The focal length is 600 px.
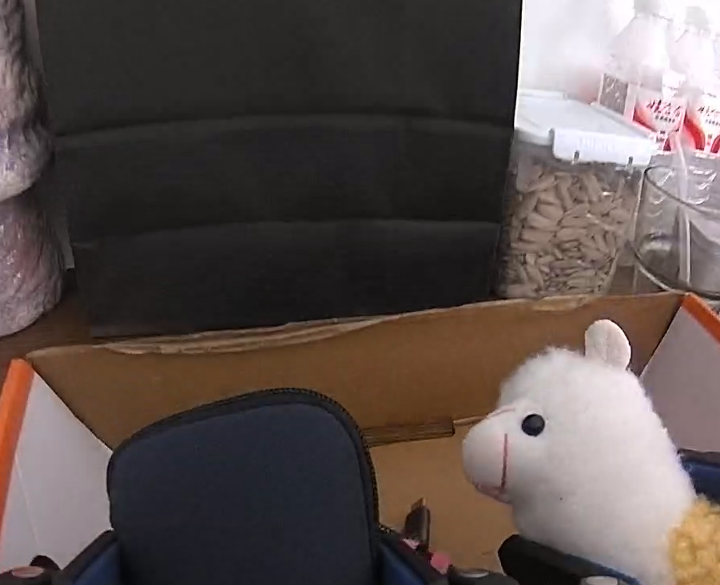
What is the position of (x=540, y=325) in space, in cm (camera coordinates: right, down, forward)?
(8.7, 1.3, 27.8)

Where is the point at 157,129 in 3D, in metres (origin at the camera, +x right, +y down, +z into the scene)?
(-0.104, -0.090, 0.300)

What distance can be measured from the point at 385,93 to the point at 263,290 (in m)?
0.14

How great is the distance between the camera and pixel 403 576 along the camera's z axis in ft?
0.38

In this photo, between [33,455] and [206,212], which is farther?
[206,212]

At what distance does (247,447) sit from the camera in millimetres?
134

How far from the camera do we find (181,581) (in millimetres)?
121

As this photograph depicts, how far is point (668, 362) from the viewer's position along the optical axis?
0.30m

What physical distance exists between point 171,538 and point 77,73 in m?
0.25

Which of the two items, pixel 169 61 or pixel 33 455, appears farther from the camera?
pixel 169 61

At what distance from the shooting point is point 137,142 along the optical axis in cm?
30.0

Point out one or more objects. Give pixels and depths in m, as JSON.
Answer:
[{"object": "open cardboard box", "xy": [258, 362], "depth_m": 0.244}, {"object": "navy zip pouch", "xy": [247, 543], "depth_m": 0.126}]

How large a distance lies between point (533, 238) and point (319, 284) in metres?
0.14

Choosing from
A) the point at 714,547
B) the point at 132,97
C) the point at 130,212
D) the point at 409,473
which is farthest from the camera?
the point at 130,212

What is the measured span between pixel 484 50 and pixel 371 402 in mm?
197

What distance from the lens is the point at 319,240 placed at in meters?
0.35

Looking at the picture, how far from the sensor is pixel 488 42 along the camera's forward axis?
0.30 metres

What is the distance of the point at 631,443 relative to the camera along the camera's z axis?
14.4 cm
